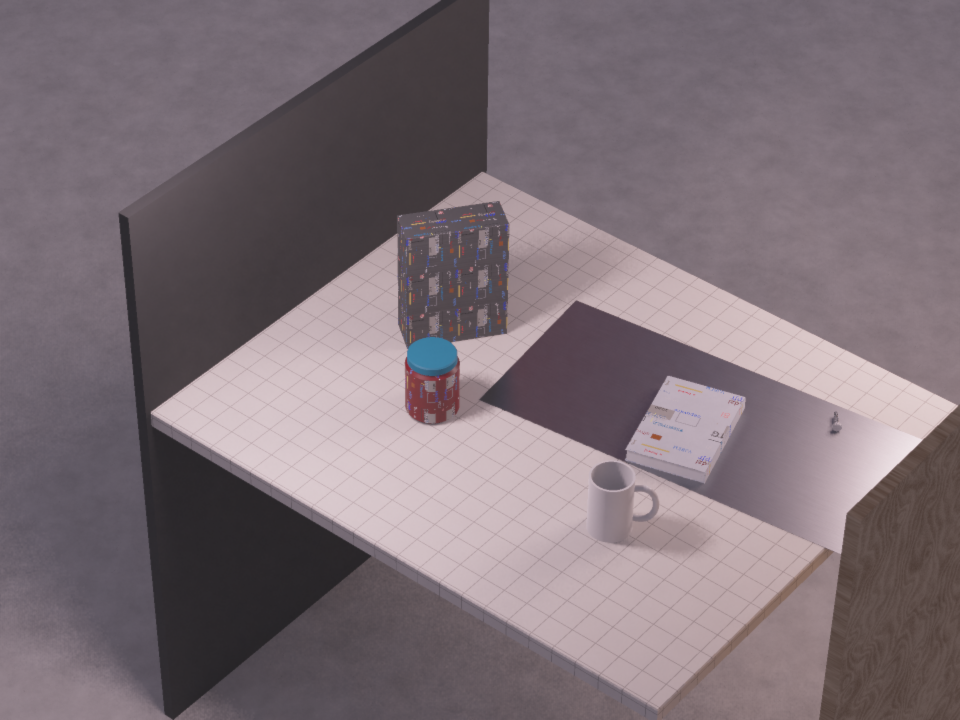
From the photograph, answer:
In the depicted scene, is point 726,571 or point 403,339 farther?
point 403,339

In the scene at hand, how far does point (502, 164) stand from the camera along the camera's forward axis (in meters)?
5.82

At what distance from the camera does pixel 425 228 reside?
4.18 meters

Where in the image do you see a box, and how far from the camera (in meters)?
(453, 273), 4.229 meters

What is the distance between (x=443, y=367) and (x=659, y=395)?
340mm

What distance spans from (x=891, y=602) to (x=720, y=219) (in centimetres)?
228.7

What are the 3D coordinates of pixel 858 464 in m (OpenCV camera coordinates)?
(0.562, 0.155, 4.112)

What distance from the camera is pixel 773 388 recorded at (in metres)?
4.24

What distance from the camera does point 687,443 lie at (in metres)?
4.11

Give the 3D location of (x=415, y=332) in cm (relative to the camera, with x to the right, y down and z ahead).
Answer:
(-10.0, -4.3, 428.6)

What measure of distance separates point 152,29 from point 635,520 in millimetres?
2593

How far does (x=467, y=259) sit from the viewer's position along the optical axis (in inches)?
166.08

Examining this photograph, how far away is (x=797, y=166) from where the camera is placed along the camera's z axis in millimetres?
5823

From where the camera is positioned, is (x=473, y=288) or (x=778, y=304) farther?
(x=778, y=304)

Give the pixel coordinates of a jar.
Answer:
(432, 380)

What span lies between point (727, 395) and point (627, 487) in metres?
0.34

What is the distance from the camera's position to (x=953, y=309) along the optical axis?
17.934ft

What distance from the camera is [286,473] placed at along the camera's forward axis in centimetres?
408.5

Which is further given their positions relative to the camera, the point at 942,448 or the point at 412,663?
the point at 412,663
